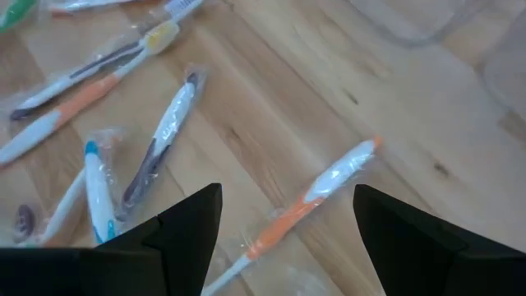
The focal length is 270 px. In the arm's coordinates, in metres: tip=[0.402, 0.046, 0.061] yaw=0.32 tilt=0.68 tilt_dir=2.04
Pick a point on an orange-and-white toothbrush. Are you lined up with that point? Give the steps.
Orange-and-white toothbrush: pixel (308, 205)
Where the gripper would land if lowered vertically: (291, 209)
Offset right in the picture ≈ 0.011 m
Offset up in the picture ≈ 0.003 m
Picture right, in the arm's axes = (cos(yaw), sin(yaw)) = (cos(0.32), sin(0.32)) = (0.949, 0.315)
Picture up, in the arm's axes = (-sin(yaw), cos(yaw)) = (-0.315, 0.949)
Move = offset right · picture right + offset up · picture up = 0.011 · (0.949, 0.315) + 0.003 · (-0.315, 0.949) = (0.009, 0.006) m
Goal = tip + move = (0.402, 0.046) + (0.009, 0.006) = (0.411, 0.052) m
Length of the move = √(0.009² + 0.006²) = 0.011 m
Lined up (within 0.02 m)? 0.011 < 0.02, so yes
